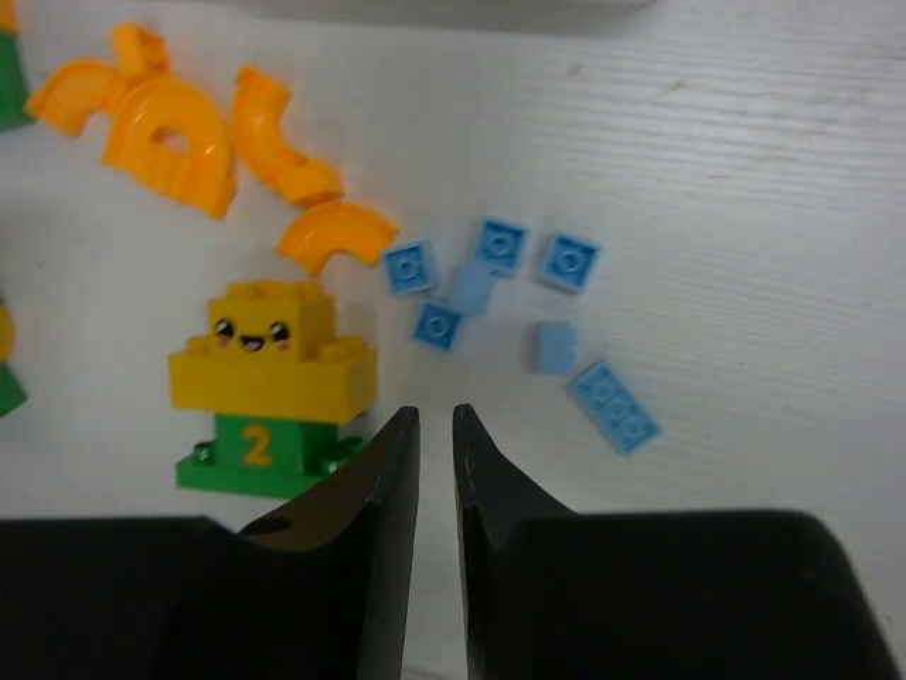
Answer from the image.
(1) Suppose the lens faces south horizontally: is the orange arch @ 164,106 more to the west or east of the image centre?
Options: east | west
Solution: east
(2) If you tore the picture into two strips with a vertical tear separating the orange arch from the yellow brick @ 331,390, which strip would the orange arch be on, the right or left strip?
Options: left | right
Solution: left
